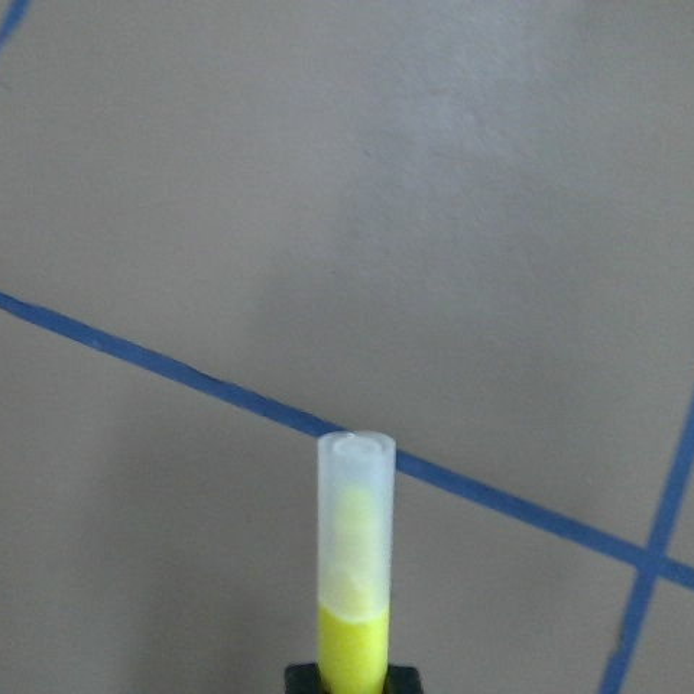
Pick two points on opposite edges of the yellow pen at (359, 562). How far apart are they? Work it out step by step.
Actual size ~ 1.6 cm
Endpoints: (317, 562), (391, 562)
Apparent size = 391 - 317 = 74 px
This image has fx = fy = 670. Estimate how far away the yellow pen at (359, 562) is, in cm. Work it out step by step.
Distance from the camera = focal length * actual size / apparent size = 670 * 1.6 / 74 = 14.5 cm
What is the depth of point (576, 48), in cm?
34.9
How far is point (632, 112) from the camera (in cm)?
34.4
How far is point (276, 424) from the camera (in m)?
0.33
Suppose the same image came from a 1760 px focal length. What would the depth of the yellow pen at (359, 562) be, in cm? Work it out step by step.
Distance from the camera = focal length * actual size / apparent size = 1760 * 1.6 / 74 = 38.1 cm
